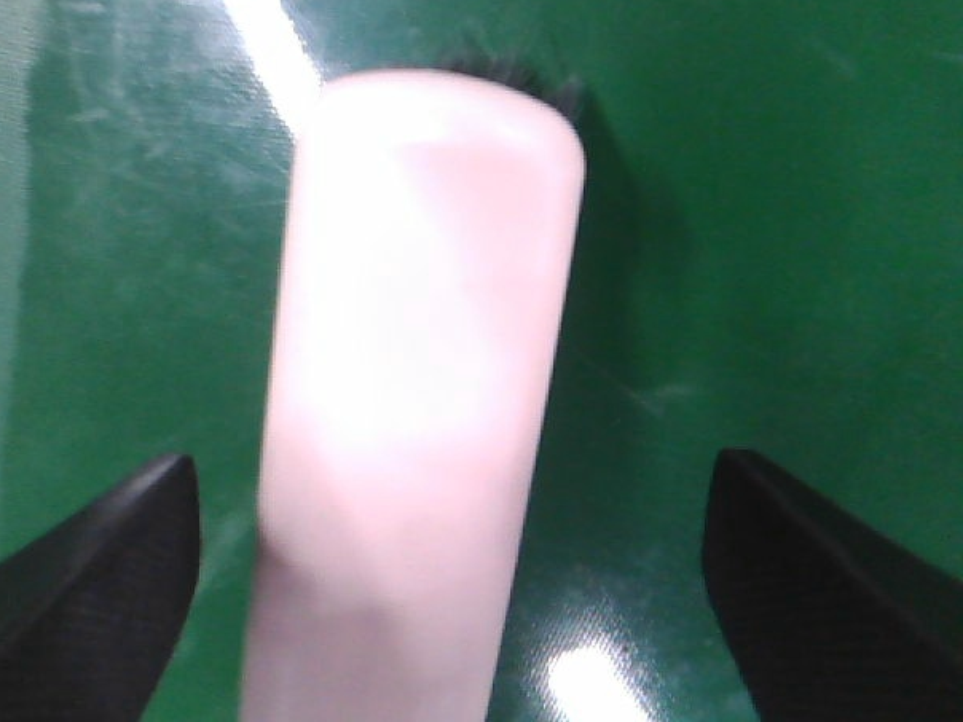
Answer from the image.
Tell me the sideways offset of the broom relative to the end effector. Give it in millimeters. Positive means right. -5
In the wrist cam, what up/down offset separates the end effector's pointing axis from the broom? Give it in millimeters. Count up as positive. 22
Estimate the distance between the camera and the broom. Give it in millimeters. 105
